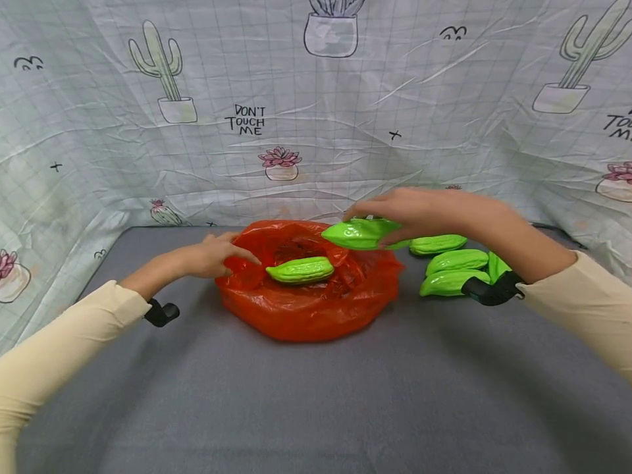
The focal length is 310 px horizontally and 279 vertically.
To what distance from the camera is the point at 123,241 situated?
688 millimetres

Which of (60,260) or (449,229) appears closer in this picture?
(449,229)

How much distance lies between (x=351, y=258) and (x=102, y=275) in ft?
1.68

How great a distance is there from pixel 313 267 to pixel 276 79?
352 millimetres

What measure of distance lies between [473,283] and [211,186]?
1.692ft

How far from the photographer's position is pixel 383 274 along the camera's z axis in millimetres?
492

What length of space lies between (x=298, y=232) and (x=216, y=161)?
9.00 inches

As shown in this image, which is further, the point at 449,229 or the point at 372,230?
the point at 372,230

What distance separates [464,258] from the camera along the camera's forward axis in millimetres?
597

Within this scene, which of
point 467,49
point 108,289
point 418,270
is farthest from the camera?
point 418,270

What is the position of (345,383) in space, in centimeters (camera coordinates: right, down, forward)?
(4.4, 24.2, 46.5)

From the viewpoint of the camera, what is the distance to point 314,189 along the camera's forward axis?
0.66 meters

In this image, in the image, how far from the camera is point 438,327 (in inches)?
20.99

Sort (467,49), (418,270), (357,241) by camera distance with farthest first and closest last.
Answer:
(418,270)
(467,49)
(357,241)

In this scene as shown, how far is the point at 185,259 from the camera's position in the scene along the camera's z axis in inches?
15.77

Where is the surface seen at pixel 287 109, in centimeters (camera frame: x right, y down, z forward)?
(-5.0, -24.3, 53.4)

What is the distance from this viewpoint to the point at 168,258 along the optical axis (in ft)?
1.29

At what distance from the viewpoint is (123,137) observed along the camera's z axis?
21.25 inches

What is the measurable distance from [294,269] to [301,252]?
7.6cm

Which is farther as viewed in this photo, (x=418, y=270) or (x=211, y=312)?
(x=418, y=270)

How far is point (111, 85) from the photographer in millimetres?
473

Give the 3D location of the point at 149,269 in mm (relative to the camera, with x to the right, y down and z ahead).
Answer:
(-207, 44, 372)

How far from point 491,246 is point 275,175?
0.43m
